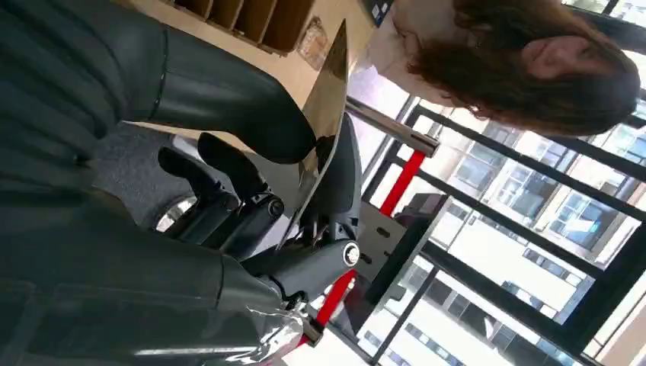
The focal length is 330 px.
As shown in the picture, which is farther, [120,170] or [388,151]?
[388,151]

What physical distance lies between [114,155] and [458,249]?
2983 mm

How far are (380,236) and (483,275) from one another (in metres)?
2.449

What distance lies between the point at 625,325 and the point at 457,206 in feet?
5.130

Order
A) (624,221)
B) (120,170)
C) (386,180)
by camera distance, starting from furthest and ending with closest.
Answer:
(386,180) > (624,221) > (120,170)

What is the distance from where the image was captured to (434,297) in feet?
10.656

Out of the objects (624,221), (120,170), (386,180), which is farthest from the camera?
(386,180)

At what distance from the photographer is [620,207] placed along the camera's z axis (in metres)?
2.597

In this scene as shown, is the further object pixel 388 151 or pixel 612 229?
pixel 388 151

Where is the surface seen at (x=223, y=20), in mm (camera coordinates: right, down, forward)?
(-90, -148, 294)

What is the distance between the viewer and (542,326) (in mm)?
2754

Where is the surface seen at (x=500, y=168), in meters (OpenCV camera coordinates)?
(1.687, -0.157, 3.124)

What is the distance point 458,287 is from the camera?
3.157m

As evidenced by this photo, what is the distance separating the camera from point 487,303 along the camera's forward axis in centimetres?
301.1

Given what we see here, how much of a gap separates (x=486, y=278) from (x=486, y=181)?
0.910 meters

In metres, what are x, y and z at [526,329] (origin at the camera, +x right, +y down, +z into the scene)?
(1.767, 1.257, 2.841)

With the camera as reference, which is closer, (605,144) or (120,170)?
(120,170)

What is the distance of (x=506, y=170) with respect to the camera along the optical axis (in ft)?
10.162

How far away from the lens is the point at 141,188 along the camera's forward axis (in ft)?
4.485

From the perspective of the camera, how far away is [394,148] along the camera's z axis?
11.899ft

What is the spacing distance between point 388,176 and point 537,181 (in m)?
1.378

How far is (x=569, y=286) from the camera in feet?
8.987

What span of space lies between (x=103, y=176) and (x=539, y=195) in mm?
3247
